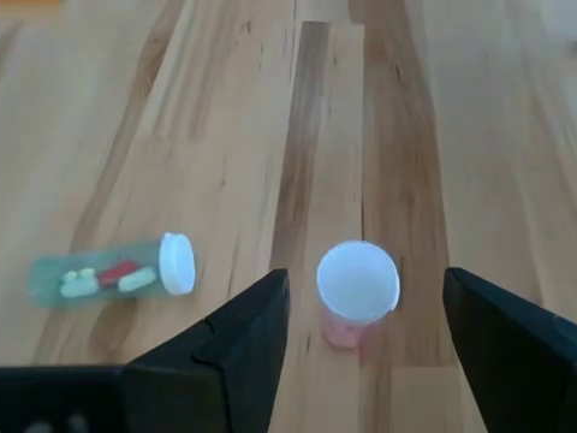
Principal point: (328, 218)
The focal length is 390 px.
How far and in which direction is the pink bottle from the gripper's fingertips? Give it as x, y, z in millimetres using camera axes x forward, y left, z up.
[14, 4, -2]
